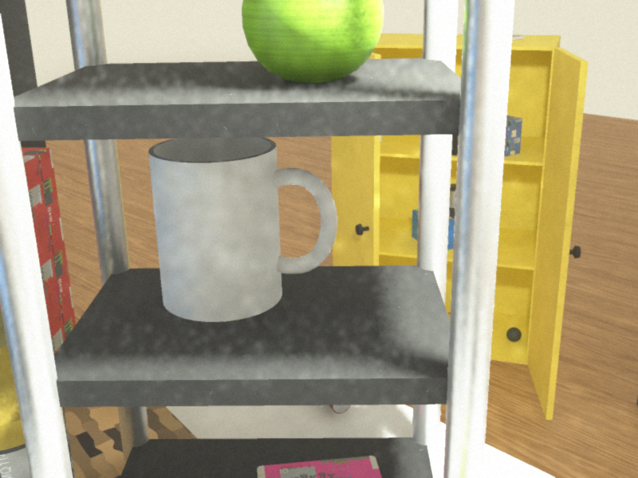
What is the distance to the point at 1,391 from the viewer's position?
1.425ft

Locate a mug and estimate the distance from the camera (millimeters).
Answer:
[227,225], 434 millimeters

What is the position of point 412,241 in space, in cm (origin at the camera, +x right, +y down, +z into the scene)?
(25.2, 0.7, 205.1)

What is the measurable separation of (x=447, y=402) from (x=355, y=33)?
0.19m

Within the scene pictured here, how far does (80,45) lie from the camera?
1.551ft

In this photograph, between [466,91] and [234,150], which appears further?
[234,150]

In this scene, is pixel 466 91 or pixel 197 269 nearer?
pixel 466 91

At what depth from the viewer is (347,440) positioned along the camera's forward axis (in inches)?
22.69

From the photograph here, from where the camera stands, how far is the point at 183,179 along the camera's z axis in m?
0.42

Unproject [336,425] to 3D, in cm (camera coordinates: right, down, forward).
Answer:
(1.4, 15.2, 62.4)

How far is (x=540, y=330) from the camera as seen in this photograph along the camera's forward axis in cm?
179.8

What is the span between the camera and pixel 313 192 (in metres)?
0.45

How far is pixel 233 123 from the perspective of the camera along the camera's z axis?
34.4 cm

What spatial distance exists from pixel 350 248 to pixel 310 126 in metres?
1.56

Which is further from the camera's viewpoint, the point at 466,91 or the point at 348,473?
the point at 348,473

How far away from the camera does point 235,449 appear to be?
0.57 m

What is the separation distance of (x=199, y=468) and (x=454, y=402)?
0.24 m

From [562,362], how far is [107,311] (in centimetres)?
170.4
